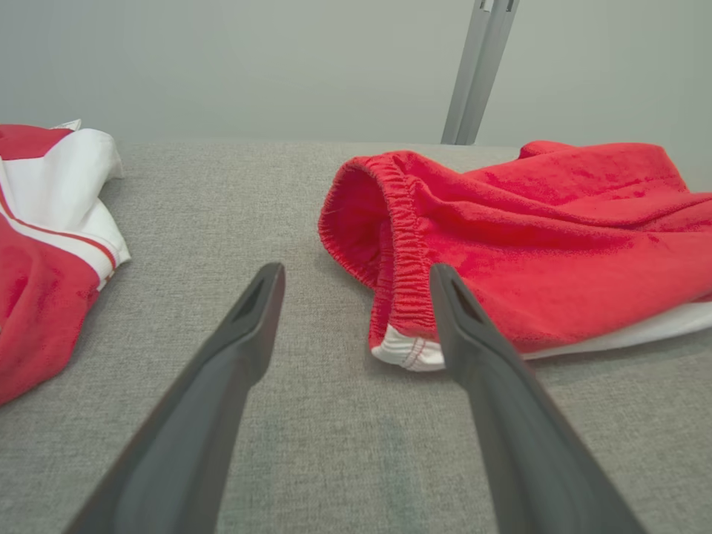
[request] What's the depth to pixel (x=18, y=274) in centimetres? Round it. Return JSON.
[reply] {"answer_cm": 15}
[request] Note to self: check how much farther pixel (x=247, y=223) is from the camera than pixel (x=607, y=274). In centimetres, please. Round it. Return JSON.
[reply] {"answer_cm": 7}
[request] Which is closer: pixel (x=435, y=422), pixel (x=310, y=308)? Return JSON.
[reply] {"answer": "pixel (x=435, y=422)"}
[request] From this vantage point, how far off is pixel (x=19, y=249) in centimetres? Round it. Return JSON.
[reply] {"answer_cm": 16}
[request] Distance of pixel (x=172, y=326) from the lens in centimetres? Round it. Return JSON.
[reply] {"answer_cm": 17}
